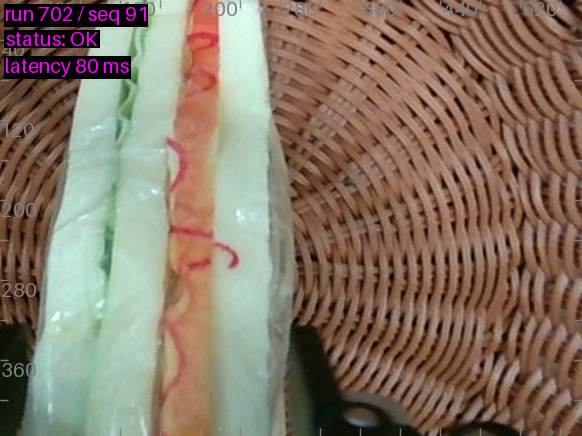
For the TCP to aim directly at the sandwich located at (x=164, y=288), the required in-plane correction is 0 cm to the right and 3 cm up.
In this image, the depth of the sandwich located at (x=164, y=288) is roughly 13 cm.
